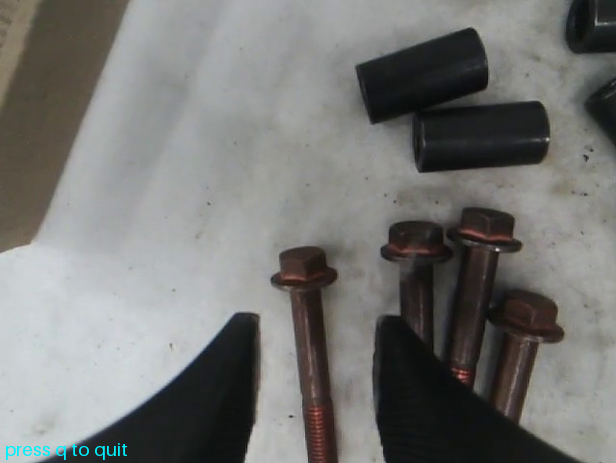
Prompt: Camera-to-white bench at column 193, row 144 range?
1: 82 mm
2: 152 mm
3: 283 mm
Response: 2

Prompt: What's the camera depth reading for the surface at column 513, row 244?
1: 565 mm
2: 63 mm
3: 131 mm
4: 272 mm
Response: 3

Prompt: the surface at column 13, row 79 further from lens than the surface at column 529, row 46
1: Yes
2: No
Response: 2

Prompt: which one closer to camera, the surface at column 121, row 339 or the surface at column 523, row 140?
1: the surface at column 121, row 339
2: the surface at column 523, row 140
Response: 2

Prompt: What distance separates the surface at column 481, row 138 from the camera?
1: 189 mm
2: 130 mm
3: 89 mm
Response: 2

